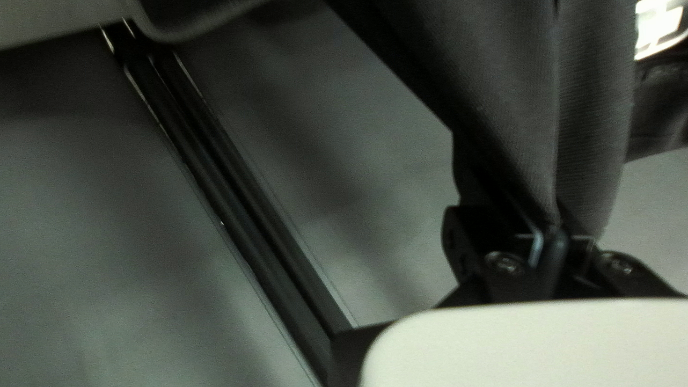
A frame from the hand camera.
<question>Please report how much more distance separates the camera from the point at (120, 113) than from the point at (580, 315). (Unit: cm) Digits only.</question>
<answer>27.9</answer>
<question>Which is nearer in depth, the point at (216, 262) or the sweatshirt @ (507, 56)?</question>
<answer>sweatshirt @ (507, 56)</answer>
<question>Of the point at (286, 14) and the point at (322, 377), which lies nearer to the camera?</question>
<answer>point at (322, 377)</answer>
<question>Depth order question: does the point at (78, 17) come after the point at (497, 113) going away from the camera?</question>
<answer>yes</answer>
<question>Tell me the distance between the point at (216, 262) and the sweatshirt @ (507, 56). (Unit: cm) Digits only.</question>
<answer>25.5</answer>
<question>I need the actual distance from the point at (78, 17) to the point at (322, 377), not the on-screen one. (Unit: cm) Digits only.</question>
<answer>30.9</answer>
